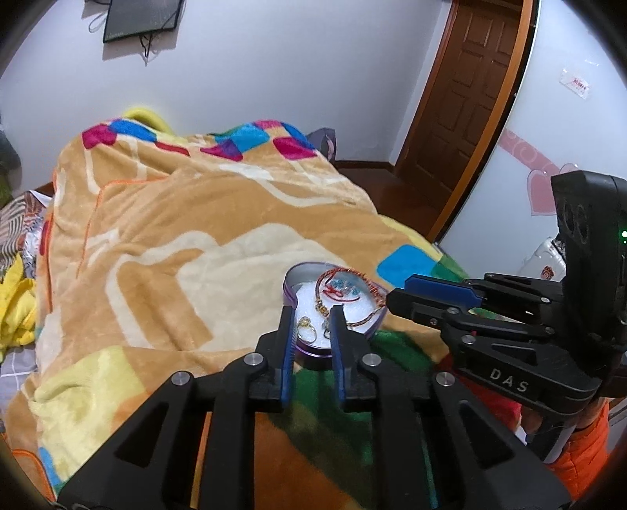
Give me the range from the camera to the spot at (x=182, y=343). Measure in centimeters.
17.7 cm or so.
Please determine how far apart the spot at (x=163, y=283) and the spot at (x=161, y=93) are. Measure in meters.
My estimate is 1.280 m.
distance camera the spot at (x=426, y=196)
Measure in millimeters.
About 1880 mm from the camera.
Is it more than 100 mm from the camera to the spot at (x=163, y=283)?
yes
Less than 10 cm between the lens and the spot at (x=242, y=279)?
no
